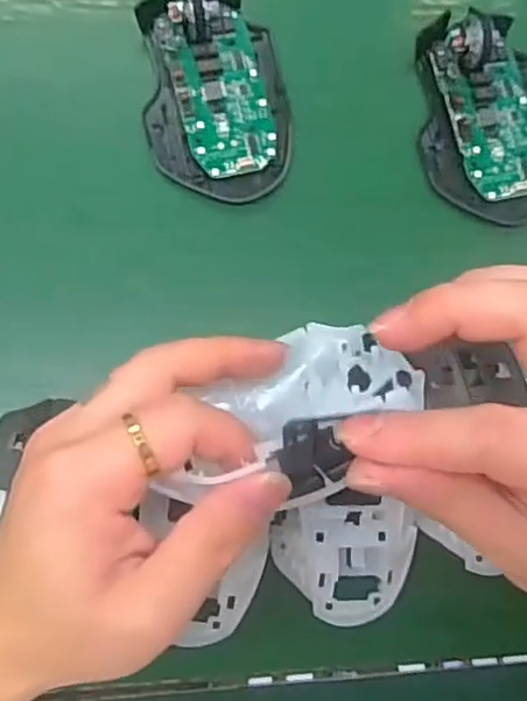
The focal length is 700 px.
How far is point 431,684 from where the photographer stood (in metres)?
0.376

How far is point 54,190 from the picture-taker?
14.47 inches

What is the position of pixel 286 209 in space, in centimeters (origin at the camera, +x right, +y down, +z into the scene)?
(1.2, -7.5, 37.7)

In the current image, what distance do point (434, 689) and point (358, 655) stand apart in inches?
1.78

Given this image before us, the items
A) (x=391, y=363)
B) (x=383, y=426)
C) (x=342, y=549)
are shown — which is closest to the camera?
(x=383, y=426)

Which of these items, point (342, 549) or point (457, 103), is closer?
point (342, 549)

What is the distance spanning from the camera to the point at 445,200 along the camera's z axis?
37.9 centimetres

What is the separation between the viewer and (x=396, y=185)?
0.383m

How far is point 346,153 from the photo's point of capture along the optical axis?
384 millimetres

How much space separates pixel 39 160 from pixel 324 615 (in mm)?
269

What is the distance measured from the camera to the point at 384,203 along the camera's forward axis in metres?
0.382

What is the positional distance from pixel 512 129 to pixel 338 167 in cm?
9.6

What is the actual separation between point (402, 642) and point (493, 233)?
0.228 meters

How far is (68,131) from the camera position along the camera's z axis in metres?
0.371

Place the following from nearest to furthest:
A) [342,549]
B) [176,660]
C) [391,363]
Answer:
1. [391,363]
2. [342,549]
3. [176,660]

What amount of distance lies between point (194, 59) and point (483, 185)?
6.50 inches

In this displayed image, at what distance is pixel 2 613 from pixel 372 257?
0.827 ft

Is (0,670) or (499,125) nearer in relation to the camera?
(0,670)

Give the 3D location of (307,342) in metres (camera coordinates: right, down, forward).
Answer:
(0.019, -0.003, 0.298)

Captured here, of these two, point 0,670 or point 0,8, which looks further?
point 0,8

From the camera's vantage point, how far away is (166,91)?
1.224 ft

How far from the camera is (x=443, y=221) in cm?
38.0

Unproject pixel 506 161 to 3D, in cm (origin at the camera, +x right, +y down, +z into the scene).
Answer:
(13.1, -10.2, 37.6)
